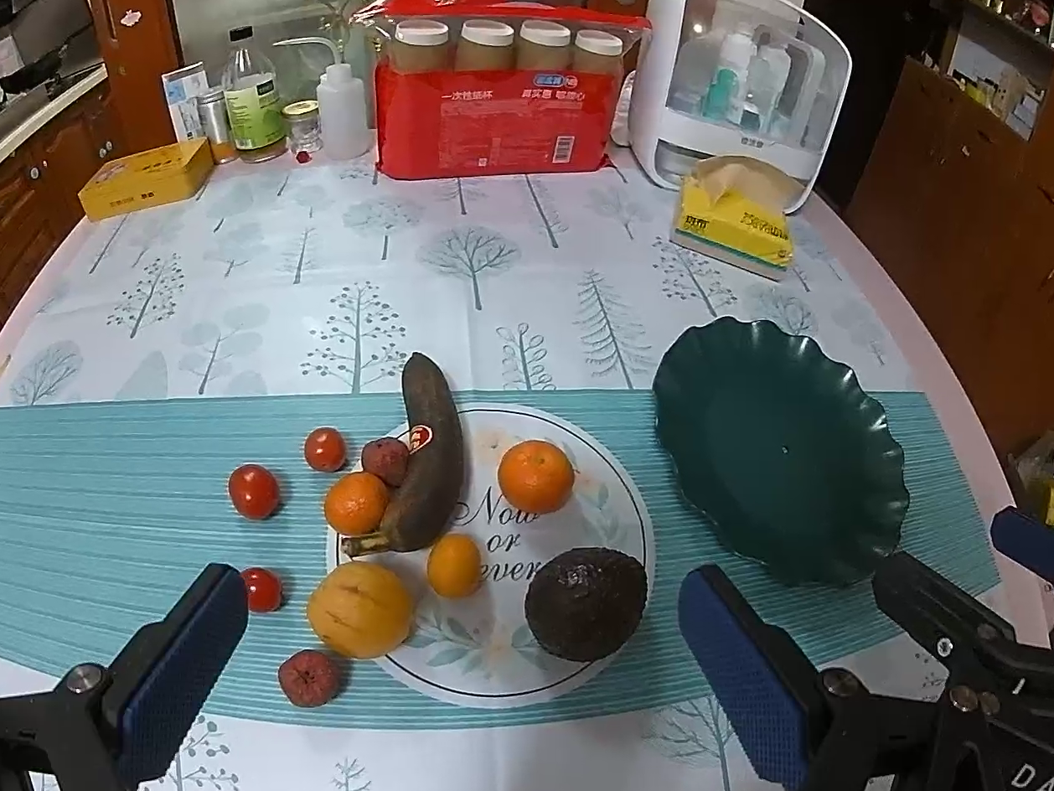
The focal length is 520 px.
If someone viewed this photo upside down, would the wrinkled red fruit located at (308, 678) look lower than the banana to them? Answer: no
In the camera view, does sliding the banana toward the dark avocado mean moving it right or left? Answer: right
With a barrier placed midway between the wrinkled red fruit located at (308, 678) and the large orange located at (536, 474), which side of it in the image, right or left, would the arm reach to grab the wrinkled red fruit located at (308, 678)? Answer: left
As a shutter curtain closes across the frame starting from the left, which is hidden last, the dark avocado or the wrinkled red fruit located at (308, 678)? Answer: the dark avocado
